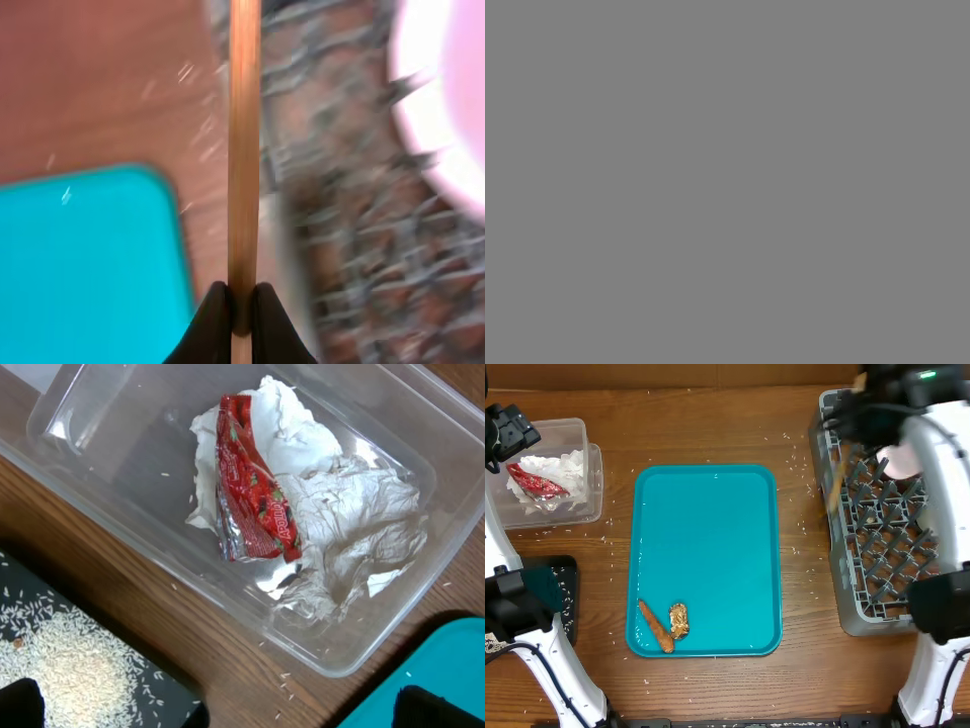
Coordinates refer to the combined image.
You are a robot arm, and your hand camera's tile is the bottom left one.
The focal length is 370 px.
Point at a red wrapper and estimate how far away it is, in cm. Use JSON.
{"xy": [252, 499], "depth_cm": 28.1}
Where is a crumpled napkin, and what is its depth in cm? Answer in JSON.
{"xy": [354, 523], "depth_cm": 30.1}
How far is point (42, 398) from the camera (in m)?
0.301
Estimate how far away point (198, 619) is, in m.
0.343
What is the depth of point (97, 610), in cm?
34.6
